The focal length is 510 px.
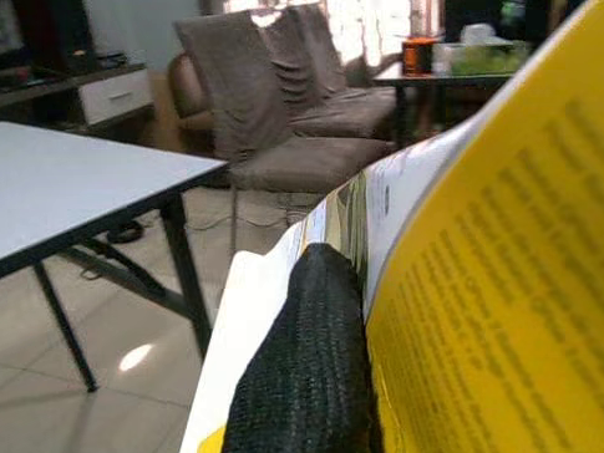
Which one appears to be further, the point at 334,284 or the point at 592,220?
the point at 334,284

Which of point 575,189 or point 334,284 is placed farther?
point 334,284

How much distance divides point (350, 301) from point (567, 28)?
47 millimetres

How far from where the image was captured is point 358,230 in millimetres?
97

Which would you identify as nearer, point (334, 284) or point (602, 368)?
point (602, 368)

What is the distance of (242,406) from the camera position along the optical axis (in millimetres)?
65

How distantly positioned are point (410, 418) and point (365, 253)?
31 millimetres

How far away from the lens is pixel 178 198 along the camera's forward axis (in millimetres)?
731

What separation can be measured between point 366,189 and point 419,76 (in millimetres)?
1162

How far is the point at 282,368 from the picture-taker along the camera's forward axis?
0.215ft

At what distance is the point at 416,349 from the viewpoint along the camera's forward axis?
6.5 cm

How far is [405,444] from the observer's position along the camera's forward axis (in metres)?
0.067

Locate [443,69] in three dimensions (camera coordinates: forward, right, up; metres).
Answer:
(1.176, 0.335, 0.372)

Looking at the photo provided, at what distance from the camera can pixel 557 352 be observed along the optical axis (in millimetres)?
56

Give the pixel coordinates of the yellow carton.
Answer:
[526, 341]

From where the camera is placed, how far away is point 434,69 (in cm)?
118.3

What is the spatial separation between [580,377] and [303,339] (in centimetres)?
3.4

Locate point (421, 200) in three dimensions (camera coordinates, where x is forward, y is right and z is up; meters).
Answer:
(0.067, 0.016, 0.003)
